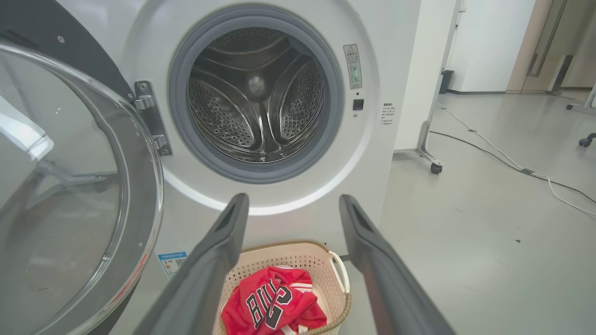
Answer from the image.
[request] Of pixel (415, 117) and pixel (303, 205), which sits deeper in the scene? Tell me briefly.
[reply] My answer is pixel (415, 117).
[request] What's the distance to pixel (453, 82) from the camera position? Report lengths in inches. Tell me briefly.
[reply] Roughly 113.9 inches.
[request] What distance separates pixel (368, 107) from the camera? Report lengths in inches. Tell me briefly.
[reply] 17.7 inches from the camera.
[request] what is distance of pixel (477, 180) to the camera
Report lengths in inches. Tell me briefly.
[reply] Estimated at 40.7 inches.
